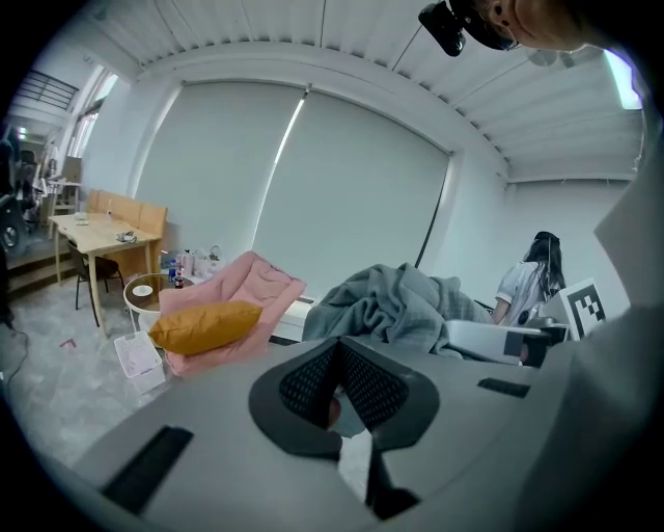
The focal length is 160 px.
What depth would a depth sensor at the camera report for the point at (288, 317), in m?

1.35

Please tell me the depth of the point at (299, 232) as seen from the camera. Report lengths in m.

1.35

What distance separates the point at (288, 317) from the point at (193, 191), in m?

1.53

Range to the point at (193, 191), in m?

1.13

